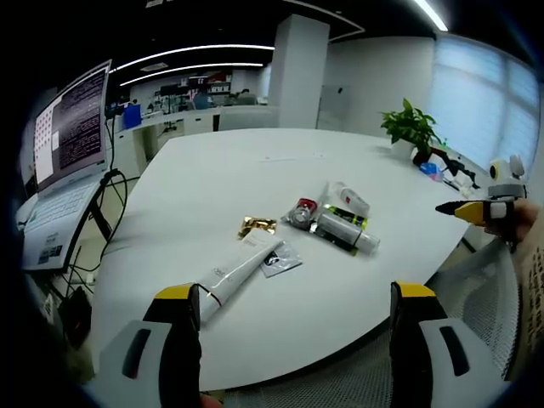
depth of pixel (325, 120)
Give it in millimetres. approx. 3244 millimetres
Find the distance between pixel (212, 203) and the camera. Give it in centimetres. approx. 38.4 centimetres
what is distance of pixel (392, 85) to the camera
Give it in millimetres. approx. 1799 millimetres
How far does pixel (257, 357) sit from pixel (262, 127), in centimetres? approx. 130.5 centimetres
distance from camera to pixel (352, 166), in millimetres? approx. 671 millimetres
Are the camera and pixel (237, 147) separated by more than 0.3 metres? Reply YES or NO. YES
